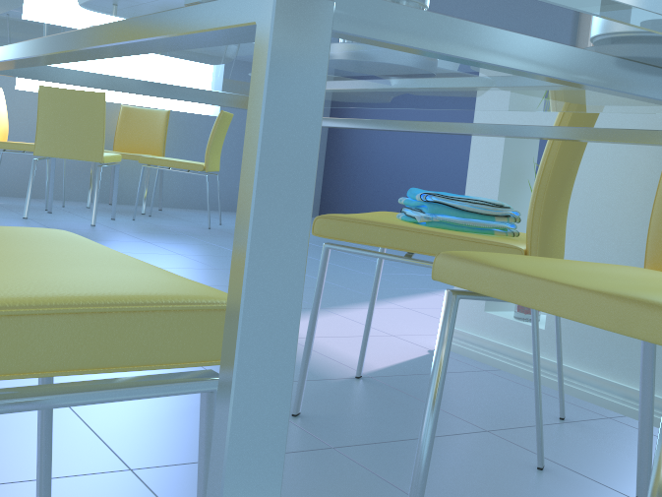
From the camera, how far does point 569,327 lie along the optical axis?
6.77ft

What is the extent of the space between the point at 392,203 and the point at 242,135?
1.30 m

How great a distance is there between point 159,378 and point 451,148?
534 cm

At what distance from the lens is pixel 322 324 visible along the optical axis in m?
2.58

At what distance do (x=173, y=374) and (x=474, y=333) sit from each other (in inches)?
71.7

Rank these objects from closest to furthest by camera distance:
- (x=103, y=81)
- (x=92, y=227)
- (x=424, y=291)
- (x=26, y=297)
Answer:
(x=26, y=297) → (x=103, y=81) → (x=424, y=291) → (x=92, y=227)

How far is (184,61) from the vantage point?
40.8 inches

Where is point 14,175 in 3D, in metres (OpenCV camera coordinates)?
(-2.10, -0.49, 5.82)

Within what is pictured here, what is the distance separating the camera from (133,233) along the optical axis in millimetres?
4435

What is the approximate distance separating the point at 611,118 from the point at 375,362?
2.65ft

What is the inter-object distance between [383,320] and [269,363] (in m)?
2.37

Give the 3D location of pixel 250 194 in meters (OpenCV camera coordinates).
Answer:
(-0.04, -0.02, 0.39)

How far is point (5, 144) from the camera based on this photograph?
5108 millimetres

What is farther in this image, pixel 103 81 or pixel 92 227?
pixel 92 227

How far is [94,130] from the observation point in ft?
15.0

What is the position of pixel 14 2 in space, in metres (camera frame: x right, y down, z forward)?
(-0.26, -0.20, 0.70)

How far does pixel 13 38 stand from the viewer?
1.00 m

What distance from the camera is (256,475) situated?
41 centimetres

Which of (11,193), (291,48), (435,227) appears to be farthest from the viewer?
(11,193)

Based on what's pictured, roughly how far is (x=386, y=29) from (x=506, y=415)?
4.65 feet

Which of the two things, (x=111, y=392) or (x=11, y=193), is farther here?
(x=11, y=193)

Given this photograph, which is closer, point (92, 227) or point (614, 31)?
point (614, 31)

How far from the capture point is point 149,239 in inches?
167
